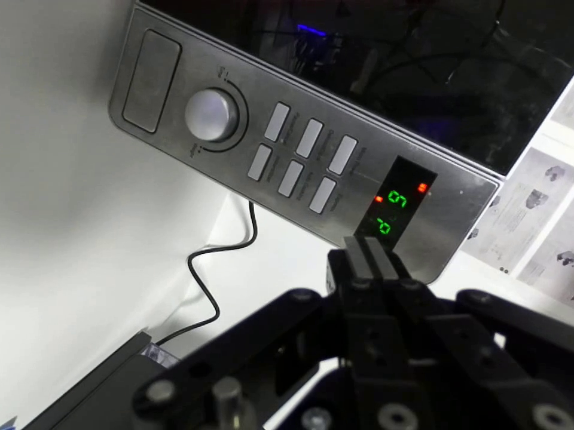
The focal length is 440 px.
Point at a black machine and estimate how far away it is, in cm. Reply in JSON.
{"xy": [106, 386], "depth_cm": 56.2}
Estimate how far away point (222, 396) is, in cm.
8.6
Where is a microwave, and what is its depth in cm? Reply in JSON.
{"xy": [461, 208], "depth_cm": 23.6}
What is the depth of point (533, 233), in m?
0.600
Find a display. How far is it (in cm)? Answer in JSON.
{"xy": [406, 192], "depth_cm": 24.3}
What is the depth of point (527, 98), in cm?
21.4
